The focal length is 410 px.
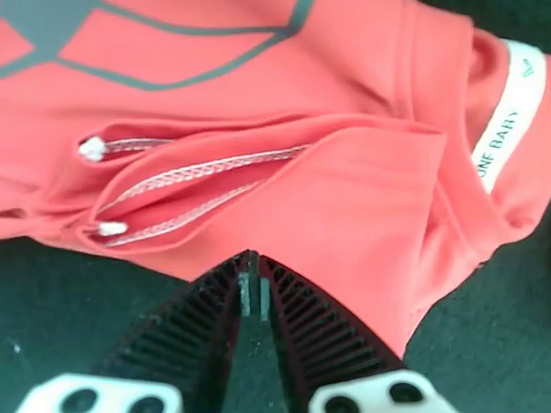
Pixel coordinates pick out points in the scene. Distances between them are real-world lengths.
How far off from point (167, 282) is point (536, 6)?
17.1 cm

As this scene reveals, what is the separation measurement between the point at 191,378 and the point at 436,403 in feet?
0.150

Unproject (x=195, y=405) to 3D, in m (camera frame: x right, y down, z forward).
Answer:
(-0.015, 0.037, 0.078)

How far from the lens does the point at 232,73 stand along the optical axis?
133mm

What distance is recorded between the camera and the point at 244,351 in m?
0.196

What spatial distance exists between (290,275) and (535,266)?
0.118m

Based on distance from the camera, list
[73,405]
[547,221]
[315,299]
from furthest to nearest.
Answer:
[547,221] → [315,299] → [73,405]

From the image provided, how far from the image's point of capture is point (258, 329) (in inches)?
7.49

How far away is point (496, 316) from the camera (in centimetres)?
18.4

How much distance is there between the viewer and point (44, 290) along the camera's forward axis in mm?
186

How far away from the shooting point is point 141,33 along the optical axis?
5.11 inches

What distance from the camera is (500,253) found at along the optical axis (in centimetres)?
17.1

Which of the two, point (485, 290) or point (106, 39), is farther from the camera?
point (485, 290)

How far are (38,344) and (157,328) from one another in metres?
0.144

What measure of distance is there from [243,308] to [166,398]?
0.147 ft

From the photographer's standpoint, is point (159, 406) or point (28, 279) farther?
point (28, 279)

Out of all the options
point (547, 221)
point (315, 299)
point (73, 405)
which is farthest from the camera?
point (547, 221)

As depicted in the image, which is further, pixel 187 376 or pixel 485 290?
pixel 485 290

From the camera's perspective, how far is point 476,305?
0.182m

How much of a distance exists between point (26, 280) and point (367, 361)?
6.40 inches

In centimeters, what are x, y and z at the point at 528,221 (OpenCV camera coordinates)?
(8.3, 0.5, 13.8)

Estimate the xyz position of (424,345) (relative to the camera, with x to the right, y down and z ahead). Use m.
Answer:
(0.068, 0.064, 0.193)

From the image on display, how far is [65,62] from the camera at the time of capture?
13.1cm
